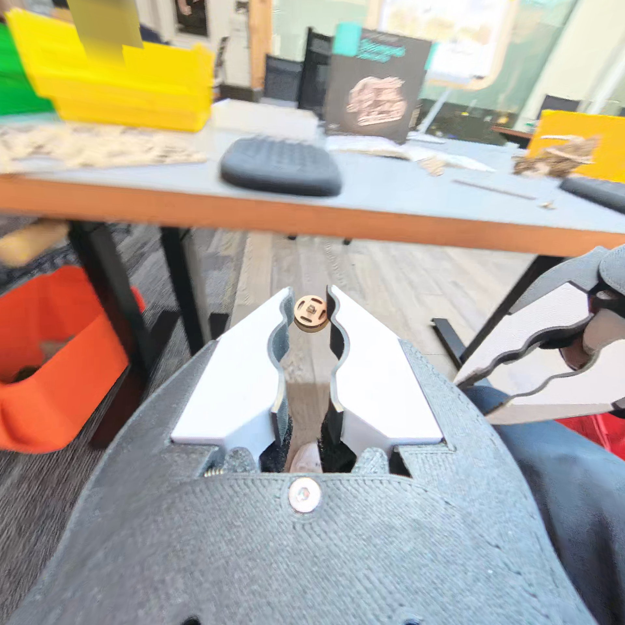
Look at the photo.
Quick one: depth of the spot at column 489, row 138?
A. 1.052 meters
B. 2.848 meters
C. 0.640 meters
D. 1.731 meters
B
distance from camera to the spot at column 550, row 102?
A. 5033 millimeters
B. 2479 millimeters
B
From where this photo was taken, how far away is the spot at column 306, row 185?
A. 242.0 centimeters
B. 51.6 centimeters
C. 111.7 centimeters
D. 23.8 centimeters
D
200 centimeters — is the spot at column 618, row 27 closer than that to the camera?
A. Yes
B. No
B
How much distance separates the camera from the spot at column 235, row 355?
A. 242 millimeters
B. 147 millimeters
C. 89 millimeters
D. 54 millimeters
C
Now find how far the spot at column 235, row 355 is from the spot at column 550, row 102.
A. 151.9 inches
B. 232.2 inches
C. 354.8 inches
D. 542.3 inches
A
